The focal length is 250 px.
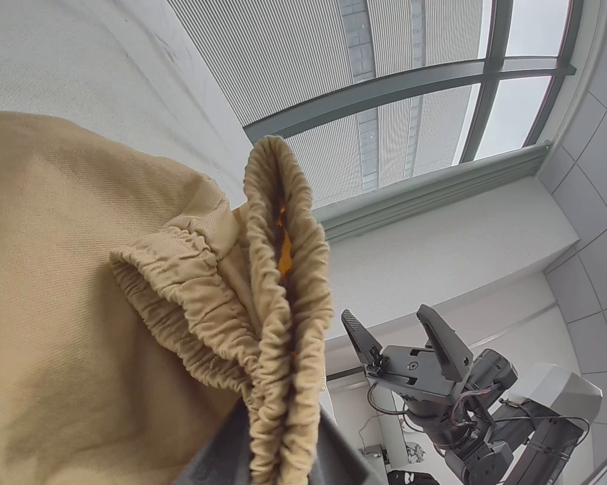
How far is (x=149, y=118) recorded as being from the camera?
280mm

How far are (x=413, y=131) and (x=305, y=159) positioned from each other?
758 millimetres

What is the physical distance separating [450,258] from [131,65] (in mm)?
2212

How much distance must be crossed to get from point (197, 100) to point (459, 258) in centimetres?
209.9

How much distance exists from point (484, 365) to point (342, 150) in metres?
1.441

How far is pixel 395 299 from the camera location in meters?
1.852

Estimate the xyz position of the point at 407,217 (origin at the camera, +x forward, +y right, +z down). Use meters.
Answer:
(2.058, 0.887, -0.222)

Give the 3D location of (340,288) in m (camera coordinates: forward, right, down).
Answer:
(1.959, 0.300, 0.362)

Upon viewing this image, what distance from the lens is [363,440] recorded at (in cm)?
190.0

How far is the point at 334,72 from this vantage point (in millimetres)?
1151

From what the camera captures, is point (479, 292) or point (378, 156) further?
point (479, 292)

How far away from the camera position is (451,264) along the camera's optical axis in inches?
73.79

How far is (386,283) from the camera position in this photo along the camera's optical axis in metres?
1.908

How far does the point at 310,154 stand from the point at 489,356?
1386mm

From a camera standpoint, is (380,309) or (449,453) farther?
(380,309)

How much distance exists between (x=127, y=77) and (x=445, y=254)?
219.2cm

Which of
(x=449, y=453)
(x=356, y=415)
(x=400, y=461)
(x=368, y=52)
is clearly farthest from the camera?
(x=356, y=415)

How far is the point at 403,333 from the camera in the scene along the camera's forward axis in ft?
7.397

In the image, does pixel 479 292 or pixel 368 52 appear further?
pixel 479 292

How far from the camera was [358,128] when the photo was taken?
1393 millimetres

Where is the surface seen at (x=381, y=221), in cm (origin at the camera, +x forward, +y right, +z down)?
(200.5, 63.7, -17.9)

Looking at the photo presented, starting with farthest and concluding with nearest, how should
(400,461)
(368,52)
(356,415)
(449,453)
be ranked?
(356,415) > (400,461) > (368,52) > (449,453)

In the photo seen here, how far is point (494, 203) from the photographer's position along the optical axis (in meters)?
2.002
